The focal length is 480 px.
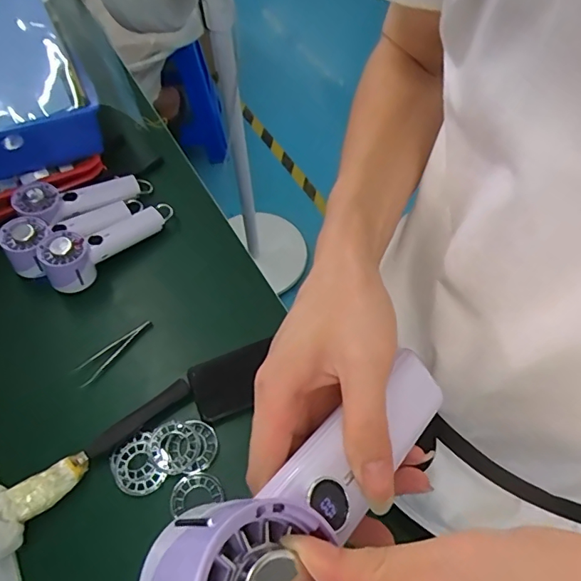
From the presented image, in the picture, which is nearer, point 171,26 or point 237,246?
point 237,246

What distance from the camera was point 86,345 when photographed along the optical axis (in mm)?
629

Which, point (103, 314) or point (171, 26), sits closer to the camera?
point (103, 314)

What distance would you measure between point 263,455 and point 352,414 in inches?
1.79

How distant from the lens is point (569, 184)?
190mm

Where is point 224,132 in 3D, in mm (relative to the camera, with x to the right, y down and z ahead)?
(-252, -603, 1847)

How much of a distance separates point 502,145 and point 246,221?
1367 mm

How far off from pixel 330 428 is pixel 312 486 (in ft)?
0.110

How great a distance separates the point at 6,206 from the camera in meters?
0.736

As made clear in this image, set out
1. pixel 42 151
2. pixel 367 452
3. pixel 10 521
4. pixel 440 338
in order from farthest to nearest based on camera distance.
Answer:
pixel 42 151
pixel 10 521
pixel 440 338
pixel 367 452

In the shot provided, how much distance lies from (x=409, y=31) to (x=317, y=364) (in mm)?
278

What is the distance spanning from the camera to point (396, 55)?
370 mm

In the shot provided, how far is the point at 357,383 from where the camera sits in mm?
220

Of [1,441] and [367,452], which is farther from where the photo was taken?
[1,441]

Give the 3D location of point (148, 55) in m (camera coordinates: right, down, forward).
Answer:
(-0.440, -0.725, 1.493)

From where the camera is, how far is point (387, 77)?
1.190 ft

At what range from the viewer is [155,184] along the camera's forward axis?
79.6 cm

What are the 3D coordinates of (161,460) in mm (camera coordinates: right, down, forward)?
(-147, 194, 551)

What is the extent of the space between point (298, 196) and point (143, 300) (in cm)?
134.3

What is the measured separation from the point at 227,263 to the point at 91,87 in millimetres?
369

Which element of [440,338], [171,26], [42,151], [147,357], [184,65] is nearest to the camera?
[440,338]

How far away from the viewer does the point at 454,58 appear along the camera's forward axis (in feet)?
0.827

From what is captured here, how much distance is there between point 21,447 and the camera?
0.549 m
